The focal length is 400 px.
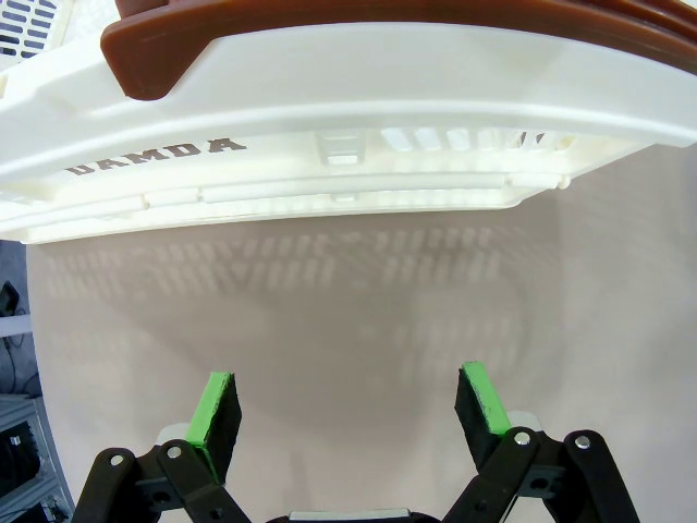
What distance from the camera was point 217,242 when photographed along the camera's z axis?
24.9 cm

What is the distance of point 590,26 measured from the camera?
48 millimetres

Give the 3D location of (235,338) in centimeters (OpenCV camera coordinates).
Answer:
(-7.2, 4.5, 24.8)

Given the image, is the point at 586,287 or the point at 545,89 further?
the point at 586,287

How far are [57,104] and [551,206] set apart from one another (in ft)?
0.899

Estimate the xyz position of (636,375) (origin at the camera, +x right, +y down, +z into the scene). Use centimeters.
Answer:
(22.7, 8.3, 24.3)

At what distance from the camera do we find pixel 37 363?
0.810 ft

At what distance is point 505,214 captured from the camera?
24.7 cm

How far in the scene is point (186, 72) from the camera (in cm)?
6.1

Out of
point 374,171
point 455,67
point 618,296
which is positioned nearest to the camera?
point 455,67

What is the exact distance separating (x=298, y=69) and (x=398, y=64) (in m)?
0.018

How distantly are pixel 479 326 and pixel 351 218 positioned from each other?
0.356 feet

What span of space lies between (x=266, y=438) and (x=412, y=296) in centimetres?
13.6

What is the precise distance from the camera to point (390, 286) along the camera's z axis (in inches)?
9.74

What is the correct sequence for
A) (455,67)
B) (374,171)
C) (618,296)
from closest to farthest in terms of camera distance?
(455,67)
(374,171)
(618,296)

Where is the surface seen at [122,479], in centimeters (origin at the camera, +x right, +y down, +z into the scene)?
(-5.4, 5.0, 7.4)

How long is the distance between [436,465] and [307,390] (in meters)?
0.104

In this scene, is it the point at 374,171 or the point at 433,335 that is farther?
the point at 433,335

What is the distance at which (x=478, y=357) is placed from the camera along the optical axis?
0.807 feet

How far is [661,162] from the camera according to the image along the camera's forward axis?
0.806ft

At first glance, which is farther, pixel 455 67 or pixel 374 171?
pixel 374 171

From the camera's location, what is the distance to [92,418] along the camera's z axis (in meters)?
0.247

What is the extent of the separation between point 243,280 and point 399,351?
0.109 m
